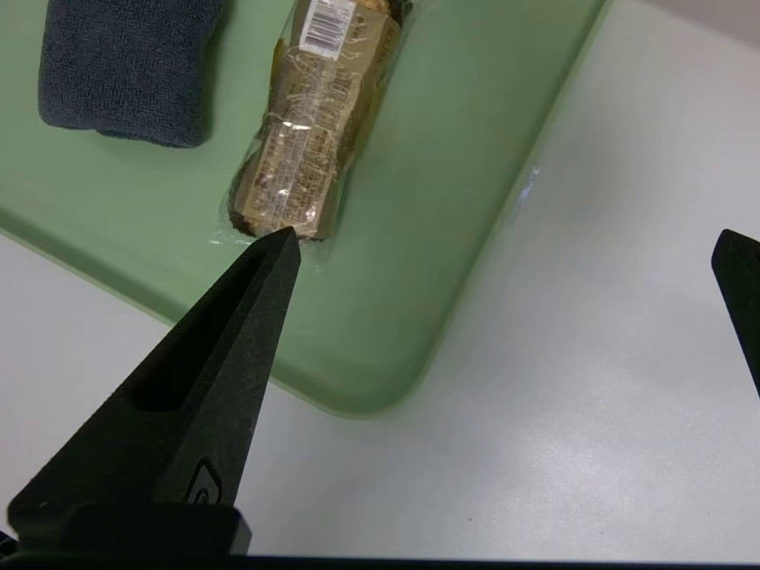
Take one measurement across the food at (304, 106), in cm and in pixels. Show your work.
Actual size ~ 4.2 cm
Edge pixels: (269, 95), (368, 127)
Apparent size = sqrt((368 - 269)**2 + (127 - 95)**2) = 104 px
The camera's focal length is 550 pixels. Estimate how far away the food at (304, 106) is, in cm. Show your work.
Depth = focal length * actual size / apparent size = 550 * 4.2 / 104 = 22.2 cm
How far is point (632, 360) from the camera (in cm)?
24.1
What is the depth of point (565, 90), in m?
0.24
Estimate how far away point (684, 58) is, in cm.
24.0
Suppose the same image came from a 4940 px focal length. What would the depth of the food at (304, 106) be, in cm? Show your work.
Depth = focal length * actual size / apparent size = 4940 * 4.2 / 104 = 199.5 cm
